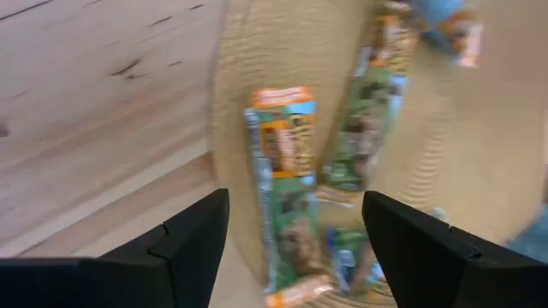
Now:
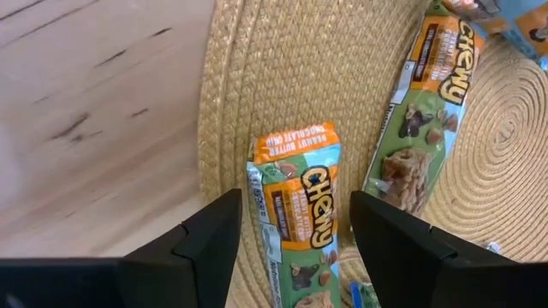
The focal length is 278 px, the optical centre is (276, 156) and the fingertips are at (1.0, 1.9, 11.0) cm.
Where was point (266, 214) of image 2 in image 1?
[260, 148]
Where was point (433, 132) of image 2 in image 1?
[383, 95]
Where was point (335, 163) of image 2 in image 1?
[311, 113]
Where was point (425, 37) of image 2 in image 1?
[375, 29]
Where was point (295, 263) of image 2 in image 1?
[282, 190]
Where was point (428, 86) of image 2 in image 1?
[380, 64]
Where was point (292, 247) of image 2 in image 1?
[279, 176]
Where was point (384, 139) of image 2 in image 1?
[348, 102]
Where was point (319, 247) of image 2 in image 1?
[300, 176]
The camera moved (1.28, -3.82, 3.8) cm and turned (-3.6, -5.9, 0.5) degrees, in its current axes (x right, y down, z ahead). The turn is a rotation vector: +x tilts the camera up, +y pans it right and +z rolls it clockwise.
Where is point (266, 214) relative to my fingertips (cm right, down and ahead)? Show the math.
In image 1: (260, 148)
Lens distortion: small
Without the rotation = (260, 148) rotated by (3.6, 5.9, -0.5) degrees = (289, 130)
Disparity in y = 130 - 214 = -84 px
Pixels from centre = 130 - 156 = -26 px
Depth = (focal length · move down - pixels from centre · move ahead) / disparity = (278 · (-3.82) - (-26) · 3.8) / (-84) = (-1061.96 - (-98.8)) / (-84) = -963.16 / (-84) = 11.5 cm
Right of the camera = (x - centre x) · depth / focal length = (266 - 276) · 11.5 / 278 = -0.4 cm
Down from the camera = (y - centre y) · depth / focal length = (214 - 156) · 11.5 / 278 = 2.4 cm
From the fingertips = (right, down, depth) - fingertips = (-0.4, 2.4, 11.5) - (1.0, 1.9, 11.0) = (-1.4, 0.5, 0.5) cm
If I closed now, would that point be between the fingertips? yes
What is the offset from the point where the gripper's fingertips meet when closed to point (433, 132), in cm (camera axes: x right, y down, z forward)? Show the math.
In image 1: (383, 95)
Lens distortion: small
Without the rotation = (383, 95) rotated by (3.6, 5.9, -0.5) degrees = (419, 72)
Disparity in y = 72 - 132 = -60 px
Pixels from centre = 72 - 156 = -84 px
Depth = (focal length · move down - pixels from centre · move ahead) / disparity = (278 · (-3.82) - (-84) · 3.8) / (-60) = (-1061.96 - (-319.2)) / (-60) = -742.76 / (-60) = 12.4 cm
Right of the camera = (x - centre x) · depth / focal length = (433 - 276) · 12.4 / 278 = 7.0 cm
Down from the camera = (y - centre y) · depth / focal length = (132 - 156) · 12.4 / 278 = -1.1 cm
From the fingertips = (right, down, depth) - fingertips = (7.0, -1.1, 12.4) - (1.0, 1.9, 11.0) = (6.0, -3.0, 1.4) cm
If I closed now, would that point be between the fingertips? no
